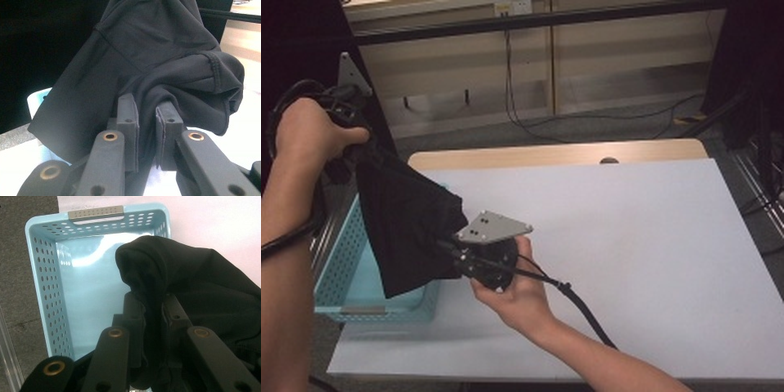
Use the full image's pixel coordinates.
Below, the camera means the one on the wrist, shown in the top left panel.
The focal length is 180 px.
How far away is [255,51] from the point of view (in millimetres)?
1289

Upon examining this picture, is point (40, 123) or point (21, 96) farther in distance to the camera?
point (21, 96)

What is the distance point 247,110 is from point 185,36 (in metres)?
0.319

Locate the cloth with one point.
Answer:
(165, 61)

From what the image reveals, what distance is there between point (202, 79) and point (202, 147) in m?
0.072

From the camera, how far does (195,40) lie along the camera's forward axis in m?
0.167

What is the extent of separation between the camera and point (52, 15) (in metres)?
0.876

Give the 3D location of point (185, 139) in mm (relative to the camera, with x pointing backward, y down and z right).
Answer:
(-70, 16, 22)

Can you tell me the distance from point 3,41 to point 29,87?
280 millimetres

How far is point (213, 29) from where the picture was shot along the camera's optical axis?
1.130m

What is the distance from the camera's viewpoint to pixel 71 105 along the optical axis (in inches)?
6.65

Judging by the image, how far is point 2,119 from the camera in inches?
41.51

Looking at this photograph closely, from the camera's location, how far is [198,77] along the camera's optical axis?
0.124m

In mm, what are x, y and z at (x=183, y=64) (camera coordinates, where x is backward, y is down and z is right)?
(-126, -24, 38)

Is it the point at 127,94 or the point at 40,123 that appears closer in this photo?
the point at 127,94

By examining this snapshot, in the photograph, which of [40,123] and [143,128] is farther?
[40,123]

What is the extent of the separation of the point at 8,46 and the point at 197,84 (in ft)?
3.329

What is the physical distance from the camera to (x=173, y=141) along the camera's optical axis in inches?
3.20
